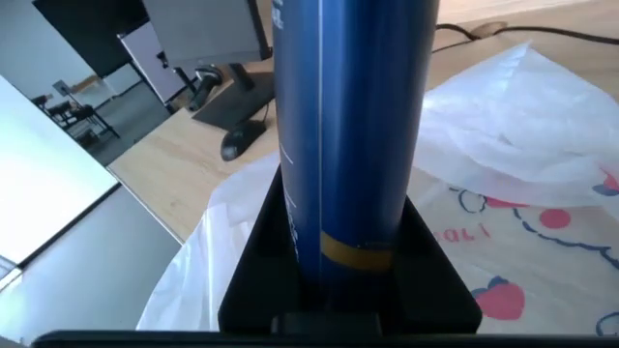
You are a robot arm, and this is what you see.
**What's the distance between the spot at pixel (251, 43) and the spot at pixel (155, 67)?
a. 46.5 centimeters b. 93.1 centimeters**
b

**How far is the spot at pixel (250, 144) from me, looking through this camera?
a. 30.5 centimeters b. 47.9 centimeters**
b

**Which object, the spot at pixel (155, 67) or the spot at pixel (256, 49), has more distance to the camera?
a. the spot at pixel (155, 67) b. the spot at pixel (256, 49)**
a

